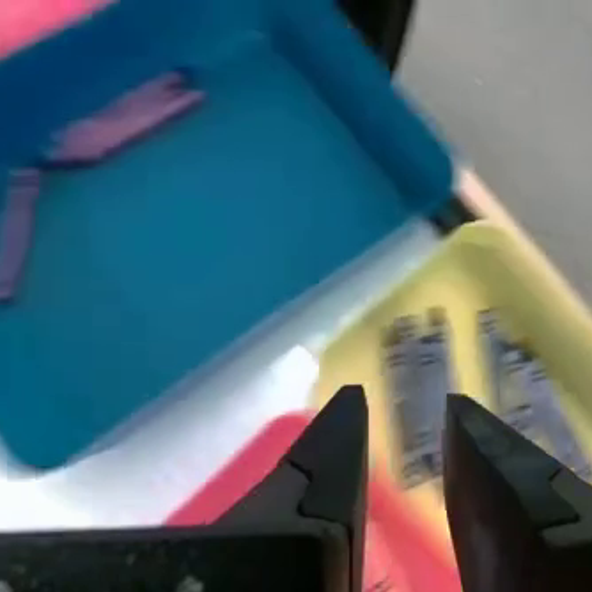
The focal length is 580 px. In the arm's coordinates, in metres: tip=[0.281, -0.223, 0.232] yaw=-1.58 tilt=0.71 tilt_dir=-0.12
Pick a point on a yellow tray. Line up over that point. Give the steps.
Yellow tray: pixel (587, 399)
Going straight down, the gripper lands at: (338, 487)
Error right in the image ≈ 0.132 m
Error up in the image ≈ 0.045 m
Image right, in the arm's axes = (cos(yaw), sin(yaw)) = (cos(-1.58), sin(-1.58)) = (-0.009, -1.000)
Image up, in the arm's axes = (-sin(yaw), cos(yaw)) = (1.000, -0.009)
Move = error right × image right + error up × image up = 0.132 × (-0.009, -1.000) + 0.045 × (1.000, -0.009) = (0.044, -0.132) m
New position = tip + move = (0.281, -0.223) + (0.044, -0.132) = (0.325, -0.355) m
Length of the move = √(0.044² + (-0.132)²) = 0.139 m
Already lined up (within 0.02 m)? 0.139 ≥ 0.02, so no
